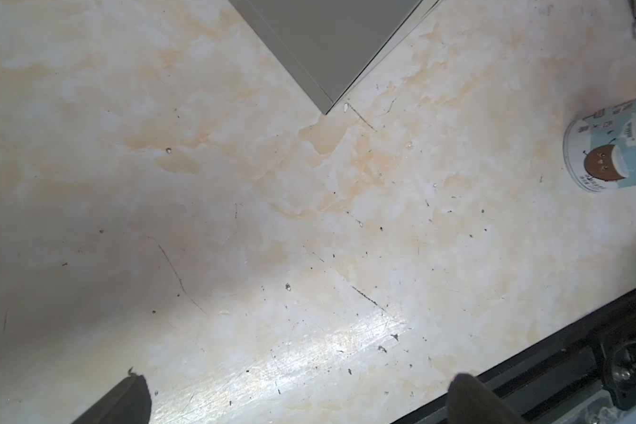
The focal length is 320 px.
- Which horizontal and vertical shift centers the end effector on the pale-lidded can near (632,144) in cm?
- Right 29.8 cm; up 1.4 cm.
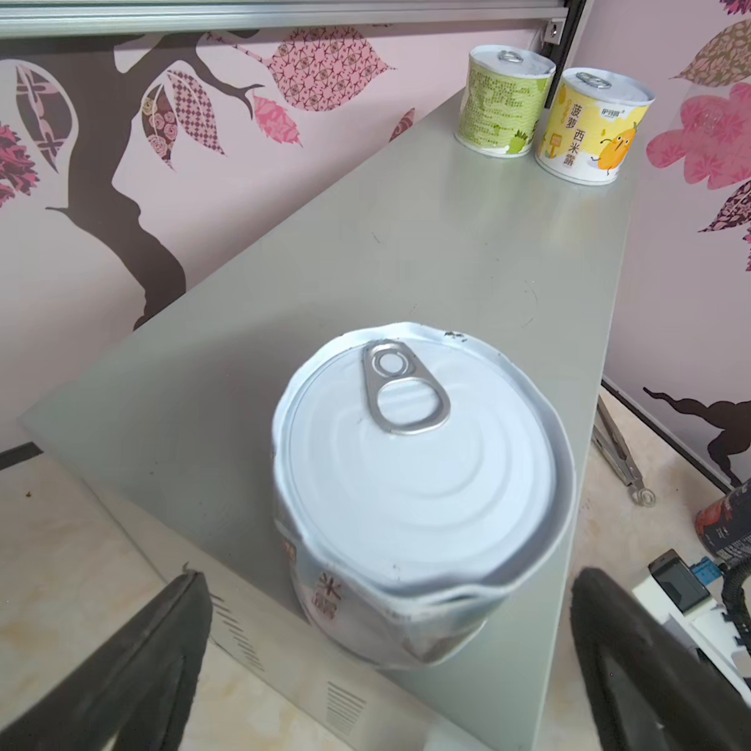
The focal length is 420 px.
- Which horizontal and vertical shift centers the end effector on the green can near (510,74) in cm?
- Right 10.4 cm; up 12.6 cm.
